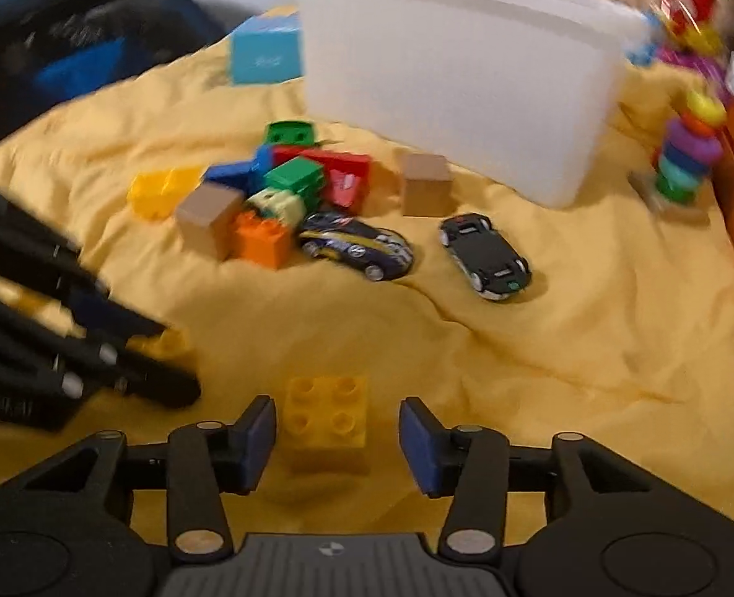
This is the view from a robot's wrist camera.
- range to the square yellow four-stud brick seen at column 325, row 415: 16.4 cm
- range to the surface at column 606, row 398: 18.4 cm
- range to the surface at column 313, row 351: 20.5 cm
